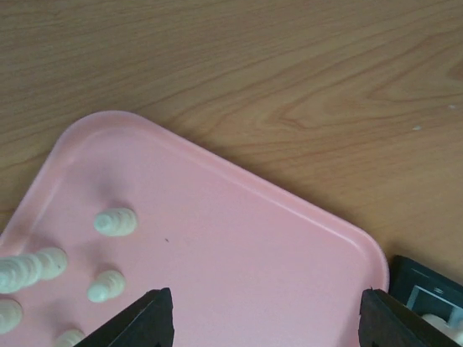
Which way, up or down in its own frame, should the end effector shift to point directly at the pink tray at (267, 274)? down
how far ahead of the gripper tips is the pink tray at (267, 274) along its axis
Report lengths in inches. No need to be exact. 4
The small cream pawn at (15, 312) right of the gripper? No
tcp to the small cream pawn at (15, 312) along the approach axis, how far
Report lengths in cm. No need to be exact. 6
